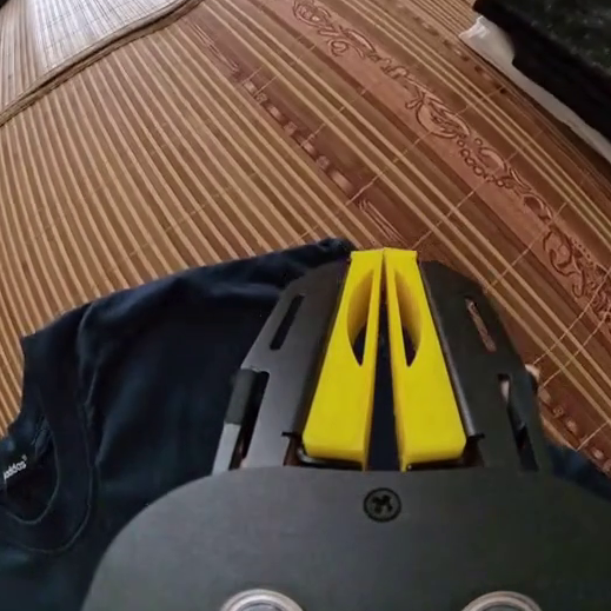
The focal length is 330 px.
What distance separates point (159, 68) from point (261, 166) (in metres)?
0.179

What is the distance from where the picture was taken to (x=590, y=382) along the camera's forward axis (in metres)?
0.219

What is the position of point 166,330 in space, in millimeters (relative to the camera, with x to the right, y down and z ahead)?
(-100, 19, 234)

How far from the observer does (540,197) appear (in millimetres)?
234

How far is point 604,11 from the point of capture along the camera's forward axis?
0.162 m

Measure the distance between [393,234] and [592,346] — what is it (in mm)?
206

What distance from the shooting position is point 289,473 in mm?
58

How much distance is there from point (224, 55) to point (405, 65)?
19.3cm

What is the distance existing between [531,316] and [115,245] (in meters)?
0.347

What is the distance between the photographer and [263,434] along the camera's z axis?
0.071m

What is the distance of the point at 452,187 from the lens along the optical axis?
24.5 centimetres

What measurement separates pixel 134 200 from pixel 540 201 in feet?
1.172

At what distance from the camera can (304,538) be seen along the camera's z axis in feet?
0.162

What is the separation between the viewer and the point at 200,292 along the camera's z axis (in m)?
0.237

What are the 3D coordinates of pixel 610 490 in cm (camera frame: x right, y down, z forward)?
(27.6, 20.0, 20.6)

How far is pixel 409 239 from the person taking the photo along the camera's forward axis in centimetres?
25.7

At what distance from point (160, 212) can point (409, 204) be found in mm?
207

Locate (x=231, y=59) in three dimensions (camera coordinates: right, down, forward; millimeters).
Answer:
(-91, -249, 286)
